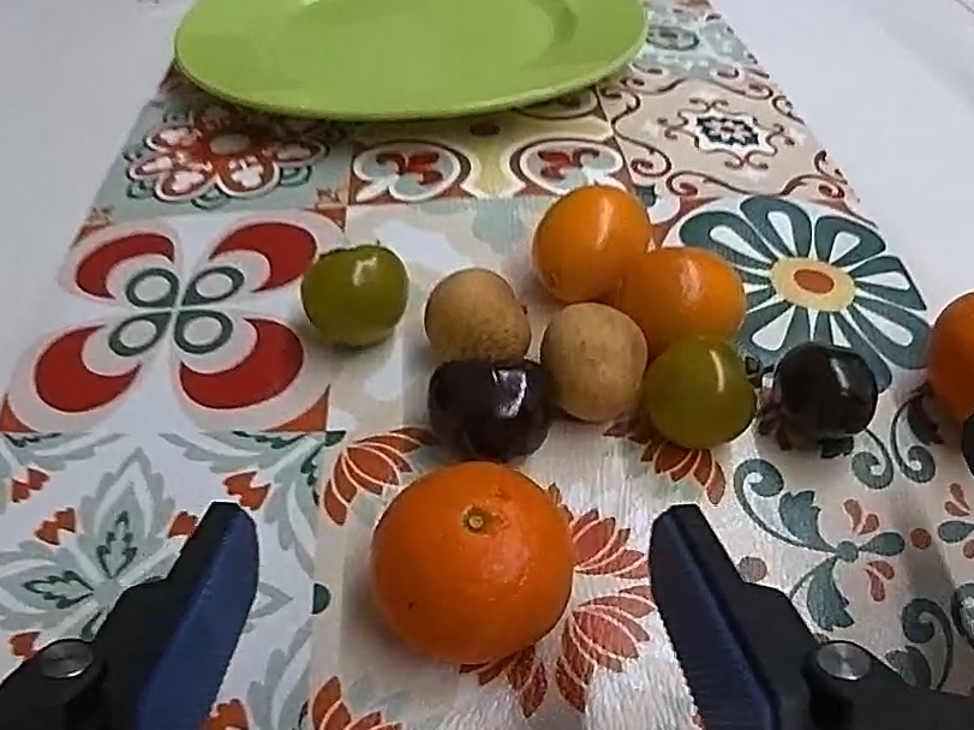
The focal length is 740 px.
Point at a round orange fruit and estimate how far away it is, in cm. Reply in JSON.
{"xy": [471, 564], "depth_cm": 12.5}
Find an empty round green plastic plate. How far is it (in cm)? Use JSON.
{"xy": [410, 28], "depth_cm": 33.3}
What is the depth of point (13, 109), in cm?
31.2
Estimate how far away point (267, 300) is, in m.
0.215
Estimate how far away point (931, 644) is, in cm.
13.5
